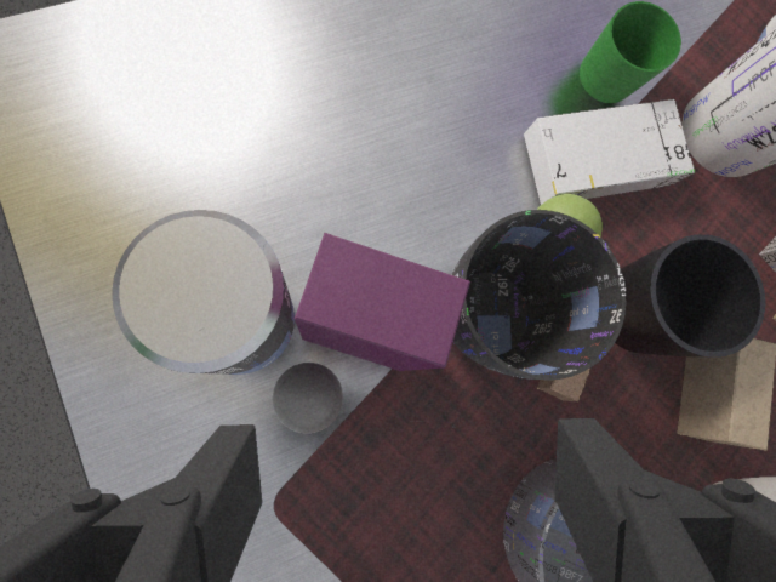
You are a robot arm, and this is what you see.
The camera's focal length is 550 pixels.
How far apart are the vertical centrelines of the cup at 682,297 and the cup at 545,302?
around 105 mm
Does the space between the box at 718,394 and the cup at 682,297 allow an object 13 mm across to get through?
no
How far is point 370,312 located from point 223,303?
around 58 mm
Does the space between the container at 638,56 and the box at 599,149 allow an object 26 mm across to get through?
no
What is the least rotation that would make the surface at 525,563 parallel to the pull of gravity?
around 1°
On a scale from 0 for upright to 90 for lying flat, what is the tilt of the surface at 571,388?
around 89°
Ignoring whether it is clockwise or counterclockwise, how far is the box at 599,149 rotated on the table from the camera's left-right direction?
around 11°
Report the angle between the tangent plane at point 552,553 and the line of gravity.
around 90°
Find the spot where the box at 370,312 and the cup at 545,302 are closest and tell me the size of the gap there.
around 4 mm
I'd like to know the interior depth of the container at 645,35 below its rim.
around 42 mm
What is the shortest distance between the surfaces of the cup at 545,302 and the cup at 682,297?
around 31 mm
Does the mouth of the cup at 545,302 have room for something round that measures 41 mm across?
yes
